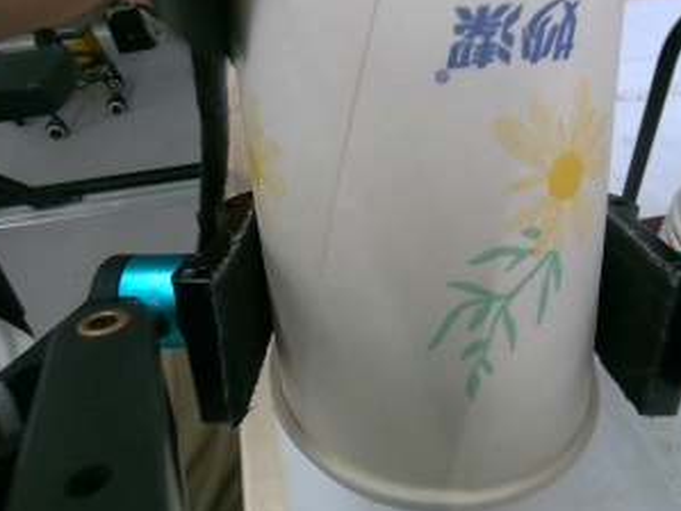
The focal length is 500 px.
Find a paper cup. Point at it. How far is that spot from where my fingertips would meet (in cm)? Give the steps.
Where the fingertips would meet: pixel (421, 279), depth ≈ 11.2 cm
Paper cup: pixel (427, 85), depth ≈ 6.3 cm
Forward = object depth − fingertip depth = 6.3 − 11.2 = -4.9 cm
Right of the fingertips ≈ -0.3 cm
Down from the fingertips ≈ -2.8 cm
Straight-line distance = √(forward² + right² + down²) = √((-4.9)² + (-0.3)² + (-2.8)²) = 5.7 cm
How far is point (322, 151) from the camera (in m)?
0.07
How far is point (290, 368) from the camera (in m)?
0.09
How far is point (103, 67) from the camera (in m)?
1.92
